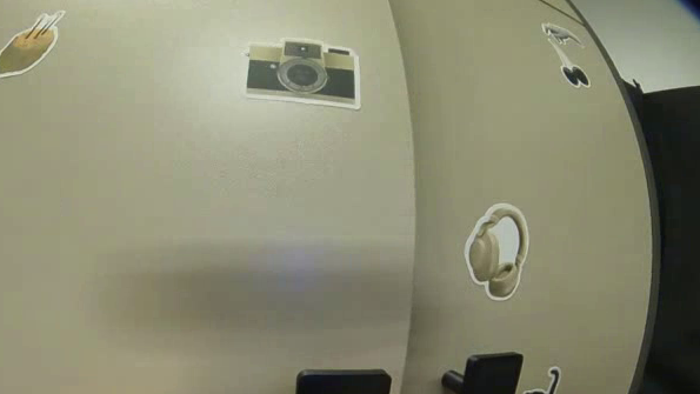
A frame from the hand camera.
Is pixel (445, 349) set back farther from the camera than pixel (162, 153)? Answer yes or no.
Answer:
Yes.
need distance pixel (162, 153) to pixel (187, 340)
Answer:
Around 0.077 m, point to point.
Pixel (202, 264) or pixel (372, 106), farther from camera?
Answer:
Probably pixel (372, 106).
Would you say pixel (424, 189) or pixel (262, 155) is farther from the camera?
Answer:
Pixel (424, 189) lies farther out.
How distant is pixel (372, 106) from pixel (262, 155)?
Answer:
approx 0.052 m
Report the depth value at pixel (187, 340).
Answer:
Roughly 0.110 m from the viewpoint.
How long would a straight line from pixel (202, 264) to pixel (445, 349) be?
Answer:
Estimated: 0.117 m.
